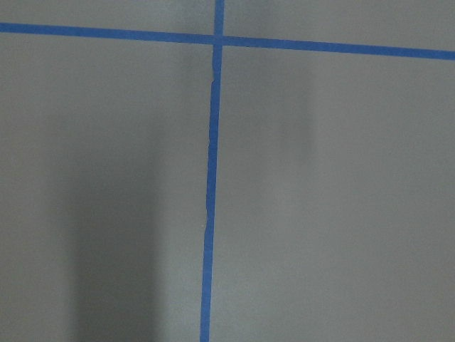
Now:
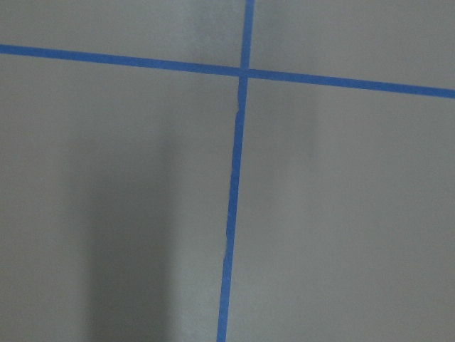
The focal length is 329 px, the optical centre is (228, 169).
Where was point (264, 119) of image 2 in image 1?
[241, 88]
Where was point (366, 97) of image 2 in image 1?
[346, 61]
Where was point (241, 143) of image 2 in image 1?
[218, 114]
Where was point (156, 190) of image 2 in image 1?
[132, 166]
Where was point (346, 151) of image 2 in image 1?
[327, 118]
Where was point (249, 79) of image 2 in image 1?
[223, 47]
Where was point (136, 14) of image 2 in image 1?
out of view
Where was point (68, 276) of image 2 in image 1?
[47, 257]
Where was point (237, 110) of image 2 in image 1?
[213, 79]
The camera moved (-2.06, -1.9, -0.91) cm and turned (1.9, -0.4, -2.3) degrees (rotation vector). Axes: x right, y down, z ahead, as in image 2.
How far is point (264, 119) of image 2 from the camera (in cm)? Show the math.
Same point in image 1: (241, 88)
Lens distortion: small
With the camera's turn undone = (241, 88) rotated by (-1.9, 0.4, 2.3) degrees = (246, 100)
Disparity in y = 100 - 119 = -19 px
Pixels from centre = 100 - 169 = -69 px
Depth = (focal length * move down - pixels from centre * move ahead) / disparity = (329 * (-1.9) - (-69) * (-0.91)) / (-19) = (-625.1 - 62.79) / (-19) = -687.89 / (-19) = 36.2 cm
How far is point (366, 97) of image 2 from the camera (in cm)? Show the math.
Same point in image 1: (346, 61)
Lens distortion: small
With the camera's turn undone = (346, 61) rotated by (-1.9, 0.4, 2.3) degrees = (351, 78)
Disparity in y = 78 - 97 = -19 px
Pixels from centre = 78 - 169 = -91 px
Depth = (focal length * move down - pixels from centre * move ahead) / disparity = (329 * (-1.9) - (-91) * (-0.91)) / (-19) = (-625.1 - 82.81) / (-19) = -707.91 / (-19) = 37.3 cm
